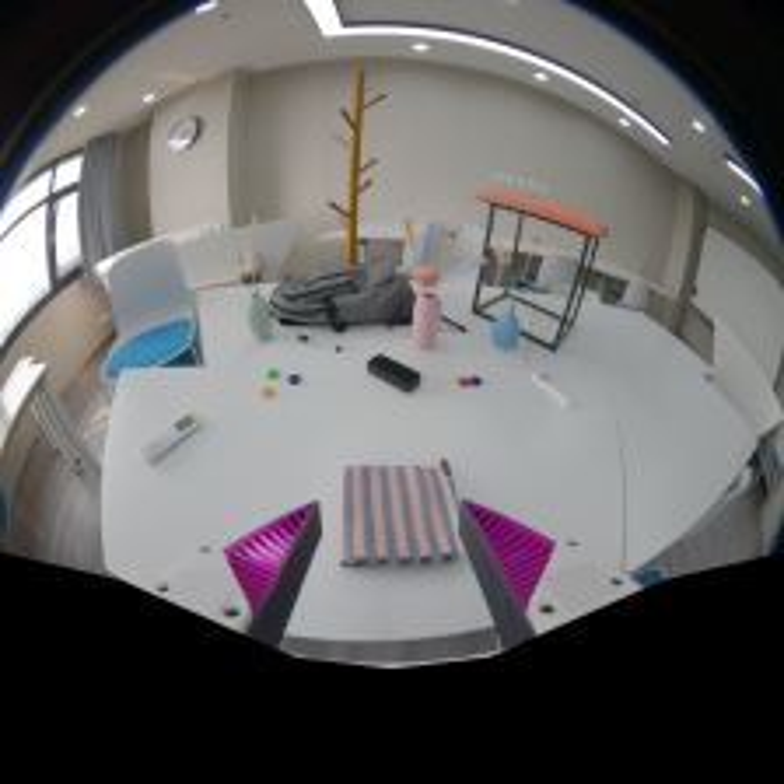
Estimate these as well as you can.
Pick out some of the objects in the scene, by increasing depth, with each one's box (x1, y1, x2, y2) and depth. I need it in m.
- striped folded cloth: [340, 466, 458, 567]; 0.451 m
- white remote control: [140, 413, 203, 462]; 0.548 m
- black case: [368, 354, 420, 392]; 0.718 m
- pink vase: [413, 294, 441, 350]; 0.784 m
- green vase: [248, 290, 273, 343]; 0.811 m
- blue vase: [494, 304, 522, 350]; 0.863 m
- gray backpack: [270, 259, 413, 332]; 0.888 m
- blue and white chair: [102, 238, 200, 388]; 0.966 m
- blue and white chair: [532, 252, 581, 294]; 2.247 m
- blue and white chair: [616, 280, 648, 312]; 2.371 m

